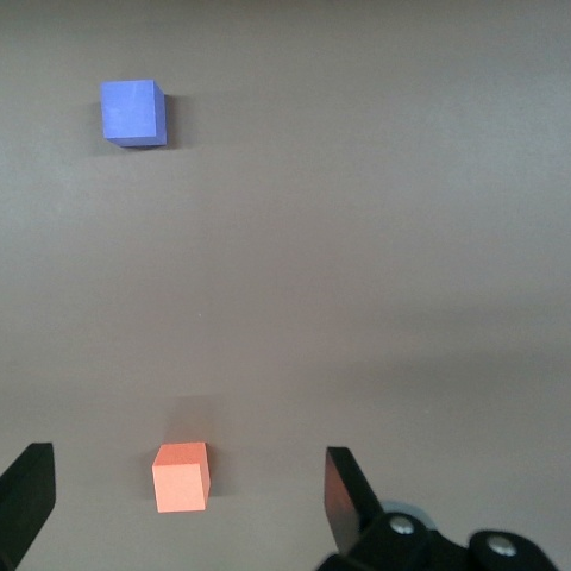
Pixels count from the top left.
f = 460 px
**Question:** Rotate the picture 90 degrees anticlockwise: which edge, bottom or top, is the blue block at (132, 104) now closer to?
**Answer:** Bottom

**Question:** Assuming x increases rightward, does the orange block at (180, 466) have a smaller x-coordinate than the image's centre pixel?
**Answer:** Yes

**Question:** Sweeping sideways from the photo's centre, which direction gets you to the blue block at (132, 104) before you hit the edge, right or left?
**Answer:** Left

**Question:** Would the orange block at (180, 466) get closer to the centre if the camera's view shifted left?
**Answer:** Yes

